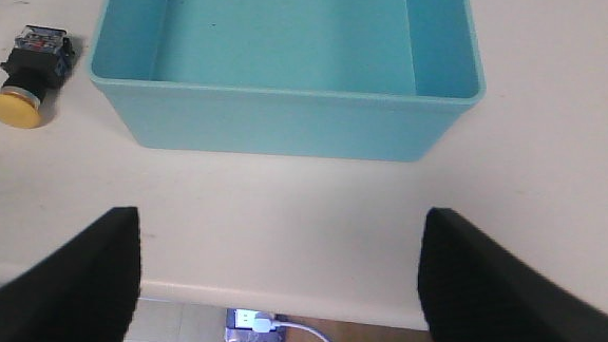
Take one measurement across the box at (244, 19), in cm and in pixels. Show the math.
True size: about 23.9 cm
Edges: (101, 19), (470, 19)
Size in the image = 470 - 101 = 369 px
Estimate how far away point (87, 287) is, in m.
0.087
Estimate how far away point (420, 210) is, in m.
0.385
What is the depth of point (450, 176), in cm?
40.0
